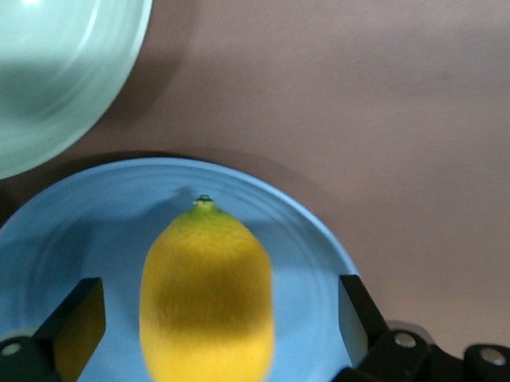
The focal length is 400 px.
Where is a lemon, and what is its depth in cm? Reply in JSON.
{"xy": [206, 307], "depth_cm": 15.1}
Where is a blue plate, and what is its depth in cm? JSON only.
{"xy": [94, 224], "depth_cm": 20.0}
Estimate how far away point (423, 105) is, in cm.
19.3
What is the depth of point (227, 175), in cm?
18.7
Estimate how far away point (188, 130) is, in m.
0.198
